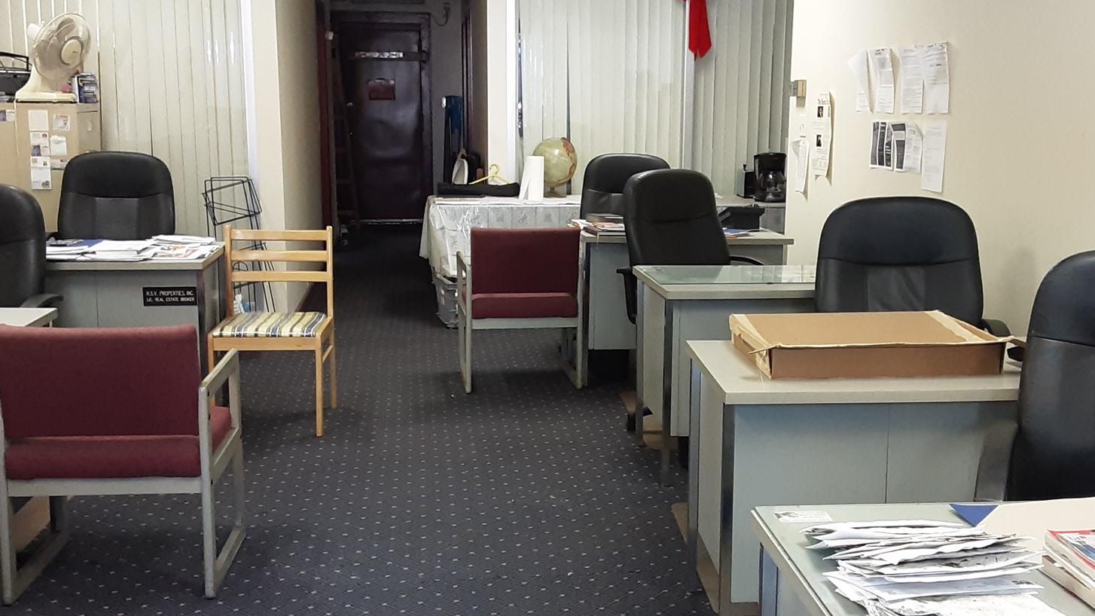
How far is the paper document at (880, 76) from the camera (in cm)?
552.5
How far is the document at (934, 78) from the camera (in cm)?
488.5
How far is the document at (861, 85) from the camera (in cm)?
575.9
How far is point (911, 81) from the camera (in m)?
5.279
